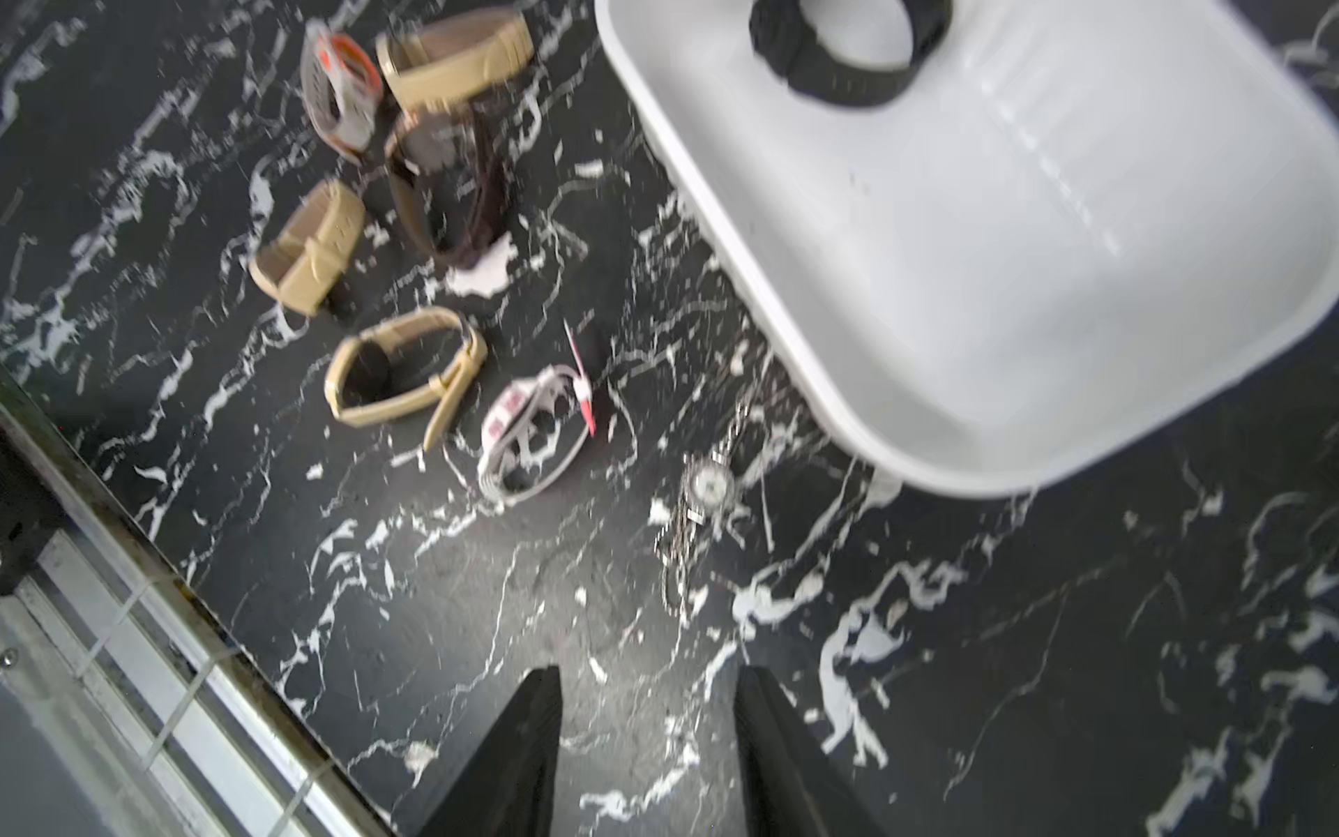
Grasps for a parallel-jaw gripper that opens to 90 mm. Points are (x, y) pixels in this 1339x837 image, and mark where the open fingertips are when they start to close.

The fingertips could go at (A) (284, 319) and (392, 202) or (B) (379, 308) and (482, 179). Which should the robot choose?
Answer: A

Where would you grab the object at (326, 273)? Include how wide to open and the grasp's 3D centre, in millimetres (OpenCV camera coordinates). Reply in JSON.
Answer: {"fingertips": [[280, 220], [385, 297]], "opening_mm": 82, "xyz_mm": [-172, -82, 252]}

